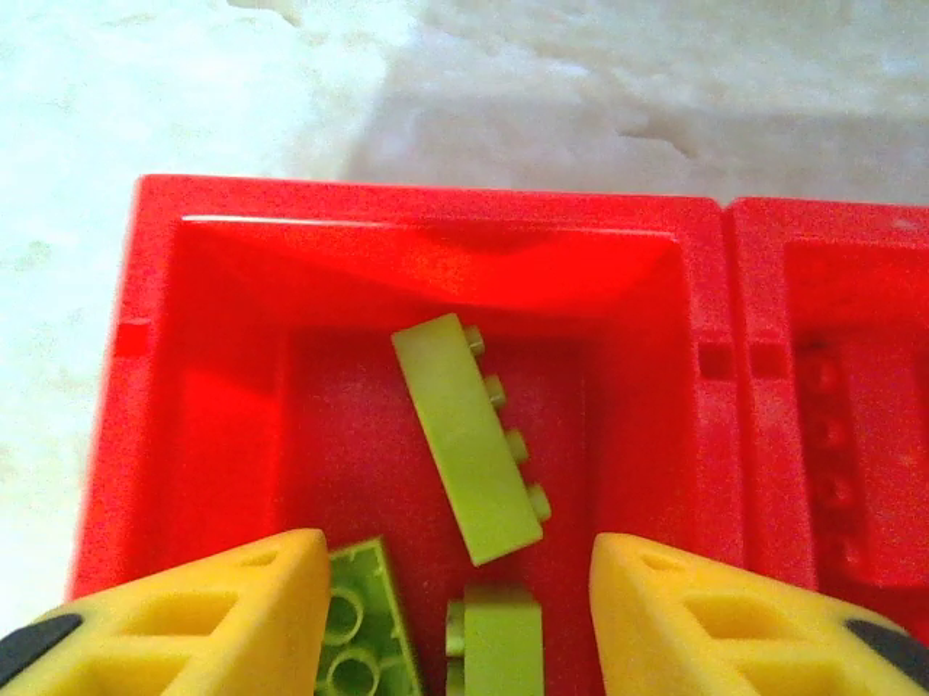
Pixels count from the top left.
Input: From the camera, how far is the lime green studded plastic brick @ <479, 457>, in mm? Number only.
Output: 148
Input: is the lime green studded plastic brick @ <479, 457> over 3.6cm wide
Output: no
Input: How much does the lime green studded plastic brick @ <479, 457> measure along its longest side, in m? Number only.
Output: 0.063
